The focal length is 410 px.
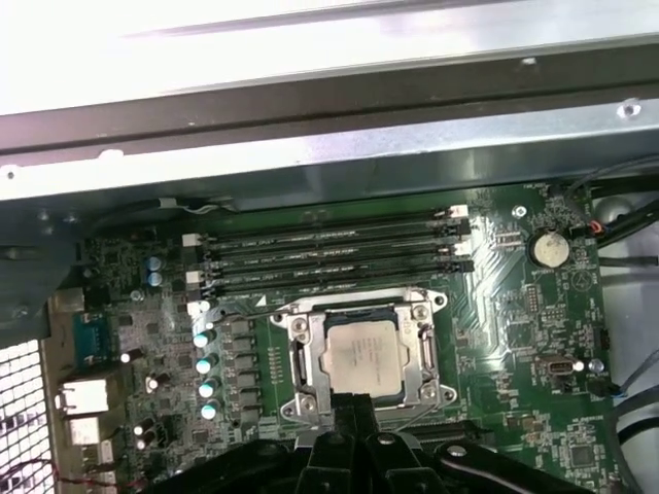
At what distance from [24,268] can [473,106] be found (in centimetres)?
17.6

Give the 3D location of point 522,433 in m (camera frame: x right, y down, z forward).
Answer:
(0.114, 0.107, 0.237)

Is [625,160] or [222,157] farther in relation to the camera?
[625,160]

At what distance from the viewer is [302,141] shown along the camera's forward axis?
8.9 centimetres

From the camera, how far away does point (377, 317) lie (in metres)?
0.232

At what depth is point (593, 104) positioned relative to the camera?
0.288 ft

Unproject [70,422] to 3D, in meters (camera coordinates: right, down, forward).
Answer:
(-0.135, 0.090, 0.211)

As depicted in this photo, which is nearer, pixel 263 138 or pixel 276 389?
pixel 263 138

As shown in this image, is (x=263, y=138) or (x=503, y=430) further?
(x=503, y=430)

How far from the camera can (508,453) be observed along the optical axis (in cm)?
23.7

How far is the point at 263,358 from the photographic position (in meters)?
0.239

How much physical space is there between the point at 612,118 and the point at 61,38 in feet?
1.023

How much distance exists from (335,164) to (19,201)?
2.97 inches

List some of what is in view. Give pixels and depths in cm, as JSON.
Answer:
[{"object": "cpu", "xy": [361, 355], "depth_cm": 23.0}]

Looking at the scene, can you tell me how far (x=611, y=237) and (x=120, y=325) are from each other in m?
0.298

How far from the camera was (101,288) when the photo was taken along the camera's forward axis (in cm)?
23.2

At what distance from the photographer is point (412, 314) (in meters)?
0.232

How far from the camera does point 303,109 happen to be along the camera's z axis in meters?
0.088
